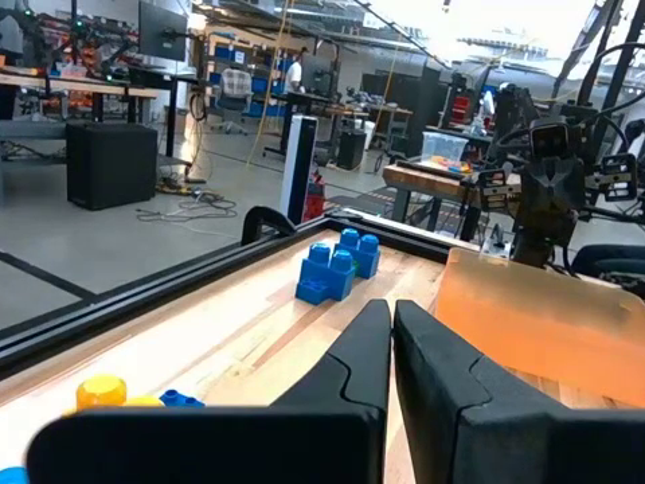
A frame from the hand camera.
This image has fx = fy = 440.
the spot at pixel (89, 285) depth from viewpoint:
2.32 metres
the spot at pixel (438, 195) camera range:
1.82 metres
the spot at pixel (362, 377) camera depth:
0.07 metres
